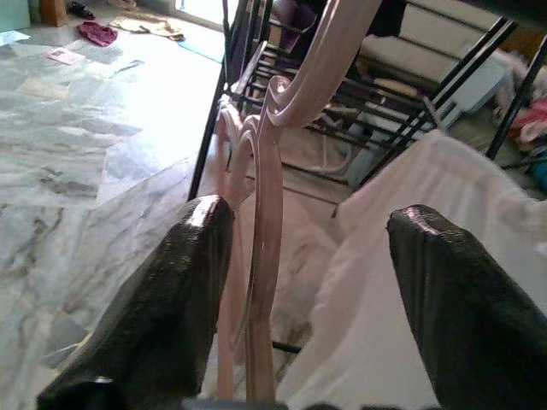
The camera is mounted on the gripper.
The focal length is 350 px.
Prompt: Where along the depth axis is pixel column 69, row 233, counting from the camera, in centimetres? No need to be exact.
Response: Roughly 96 centimetres

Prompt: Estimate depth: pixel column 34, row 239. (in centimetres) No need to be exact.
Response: Roughly 92 centimetres

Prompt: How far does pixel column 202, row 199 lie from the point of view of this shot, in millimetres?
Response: Roughly 96 millimetres

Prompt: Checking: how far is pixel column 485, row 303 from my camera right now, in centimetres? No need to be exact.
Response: Roughly 6 centimetres

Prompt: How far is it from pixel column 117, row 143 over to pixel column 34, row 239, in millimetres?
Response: Roughly 494 millimetres

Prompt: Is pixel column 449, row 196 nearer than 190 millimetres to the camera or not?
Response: No

